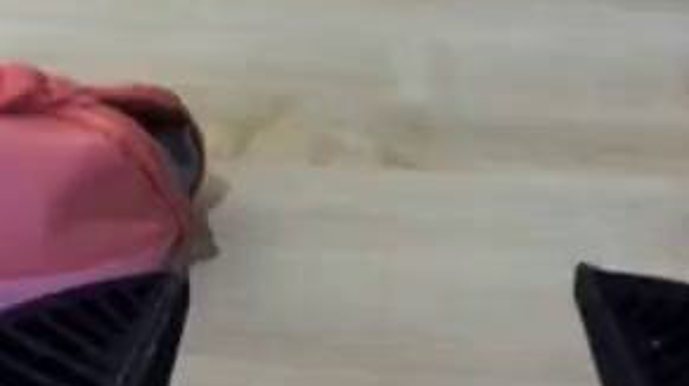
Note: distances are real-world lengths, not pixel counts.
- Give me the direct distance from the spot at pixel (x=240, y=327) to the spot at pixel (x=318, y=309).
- roughly 3.2 cm
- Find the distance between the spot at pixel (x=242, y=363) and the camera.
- I'd estimate 34.1 cm.
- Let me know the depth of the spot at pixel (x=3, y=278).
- It's about 33.2 cm away.
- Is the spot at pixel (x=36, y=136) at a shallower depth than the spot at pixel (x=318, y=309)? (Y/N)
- Y
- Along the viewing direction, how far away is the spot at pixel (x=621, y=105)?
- Its depth is about 42.2 cm.
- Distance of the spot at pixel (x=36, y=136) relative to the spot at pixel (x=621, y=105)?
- approx 27.0 cm
